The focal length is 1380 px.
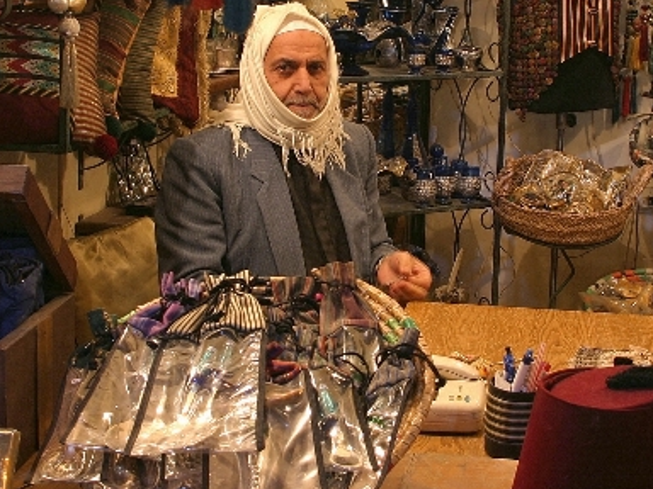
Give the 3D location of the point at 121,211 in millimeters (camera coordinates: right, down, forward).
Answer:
(-609, -101, 4135)

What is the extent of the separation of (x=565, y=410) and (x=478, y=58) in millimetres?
3310

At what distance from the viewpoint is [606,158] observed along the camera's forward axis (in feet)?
17.9

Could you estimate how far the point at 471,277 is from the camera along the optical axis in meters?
5.66

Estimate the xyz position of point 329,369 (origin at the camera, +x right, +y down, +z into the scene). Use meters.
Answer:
(0.00, 0.16, 1.79)

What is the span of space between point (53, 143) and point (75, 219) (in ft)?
2.75

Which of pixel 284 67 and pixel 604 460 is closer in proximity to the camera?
pixel 604 460

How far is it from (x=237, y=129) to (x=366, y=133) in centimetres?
39

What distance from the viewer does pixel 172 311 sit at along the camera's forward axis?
6.03 ft

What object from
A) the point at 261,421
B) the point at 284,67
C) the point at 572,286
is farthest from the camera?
the point at 572,286

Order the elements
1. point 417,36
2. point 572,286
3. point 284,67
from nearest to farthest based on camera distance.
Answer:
point 284,67
point 417,36
point 572,286

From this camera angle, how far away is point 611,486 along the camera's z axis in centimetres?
170

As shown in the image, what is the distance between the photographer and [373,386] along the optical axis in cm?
181

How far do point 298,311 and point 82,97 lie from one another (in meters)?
1.54

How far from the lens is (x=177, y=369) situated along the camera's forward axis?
176cm

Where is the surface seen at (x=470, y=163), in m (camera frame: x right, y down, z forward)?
(0.58, -0.32, 5.52)

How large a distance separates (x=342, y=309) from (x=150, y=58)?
1.94 m

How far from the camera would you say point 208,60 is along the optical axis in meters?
4.27

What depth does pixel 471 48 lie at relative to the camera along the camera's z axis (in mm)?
4883

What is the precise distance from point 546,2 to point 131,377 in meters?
3.51

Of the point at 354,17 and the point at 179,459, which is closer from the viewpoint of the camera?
the point at 179,459

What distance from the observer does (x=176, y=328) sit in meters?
1.80
